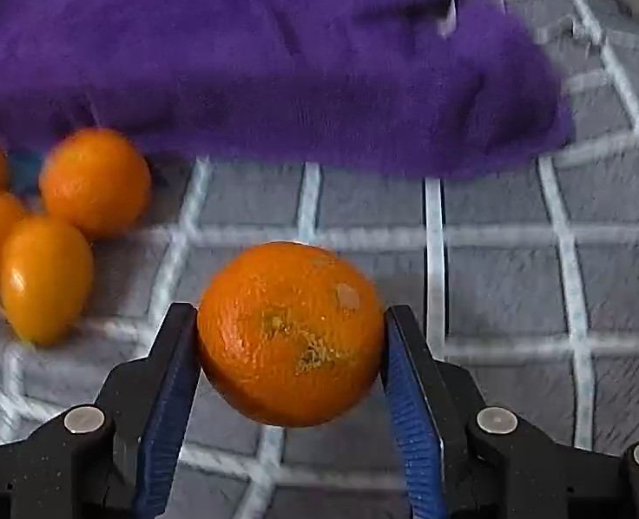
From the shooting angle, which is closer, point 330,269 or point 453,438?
point 453,438

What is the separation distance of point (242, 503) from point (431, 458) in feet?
0.227

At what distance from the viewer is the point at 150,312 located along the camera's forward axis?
0.542 ft

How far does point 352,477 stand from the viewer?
130mm

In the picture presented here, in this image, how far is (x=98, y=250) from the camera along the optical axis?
18.3 cm

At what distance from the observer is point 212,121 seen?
187mm

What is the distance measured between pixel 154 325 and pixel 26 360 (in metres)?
0.046

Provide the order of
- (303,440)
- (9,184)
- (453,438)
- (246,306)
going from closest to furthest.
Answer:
(453,438)
(246,306)
(303,440)
(9,184)

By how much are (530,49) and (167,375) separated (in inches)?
6.28

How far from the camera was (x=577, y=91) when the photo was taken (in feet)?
0.642

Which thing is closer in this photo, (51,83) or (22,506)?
(22,506)

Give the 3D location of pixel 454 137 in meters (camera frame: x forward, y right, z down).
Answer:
(0.173, 0.046, -0.040)

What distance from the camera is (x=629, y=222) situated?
158 millimetres

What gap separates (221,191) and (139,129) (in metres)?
0.041

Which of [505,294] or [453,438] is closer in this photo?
[453,438]

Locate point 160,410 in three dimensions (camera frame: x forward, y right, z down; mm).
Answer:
(85, -26, 26)

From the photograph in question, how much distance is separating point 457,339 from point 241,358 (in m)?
0.071

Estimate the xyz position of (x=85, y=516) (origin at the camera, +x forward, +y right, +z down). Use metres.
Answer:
(0.062, -0.031, 0.036)

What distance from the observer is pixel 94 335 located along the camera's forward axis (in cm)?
16.0

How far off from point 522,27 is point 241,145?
11.4 cm

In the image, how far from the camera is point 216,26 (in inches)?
9.71

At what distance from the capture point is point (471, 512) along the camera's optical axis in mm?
69

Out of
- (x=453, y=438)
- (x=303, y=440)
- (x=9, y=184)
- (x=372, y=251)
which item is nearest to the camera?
(x=453, y=438)
